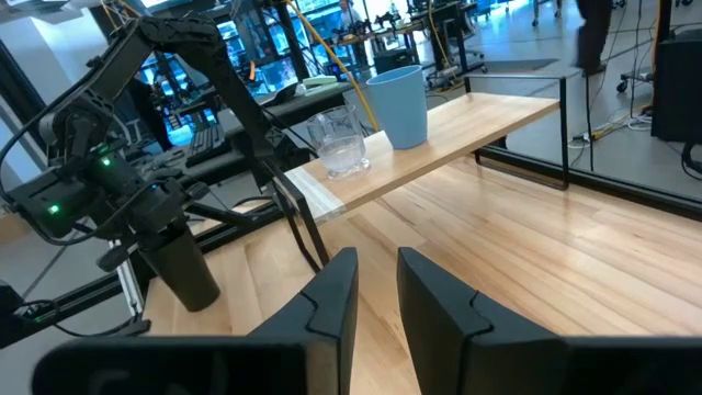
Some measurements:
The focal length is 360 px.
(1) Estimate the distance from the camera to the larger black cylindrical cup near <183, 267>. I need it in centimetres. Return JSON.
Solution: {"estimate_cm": 54.9}
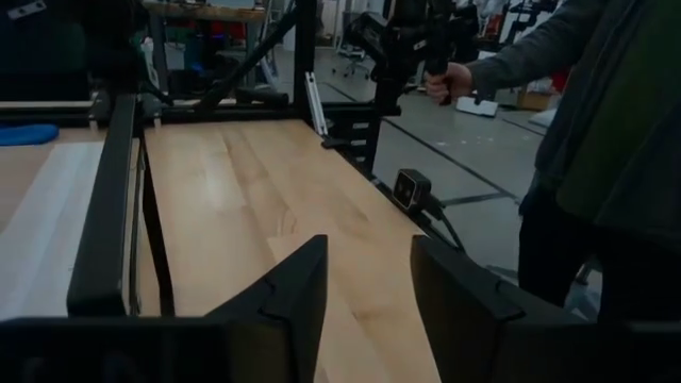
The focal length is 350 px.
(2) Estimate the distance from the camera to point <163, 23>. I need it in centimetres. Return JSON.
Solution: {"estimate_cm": 224.9}
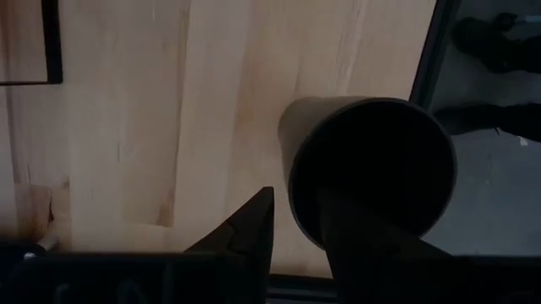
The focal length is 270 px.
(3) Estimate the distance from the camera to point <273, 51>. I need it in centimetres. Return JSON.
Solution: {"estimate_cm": 23.3}
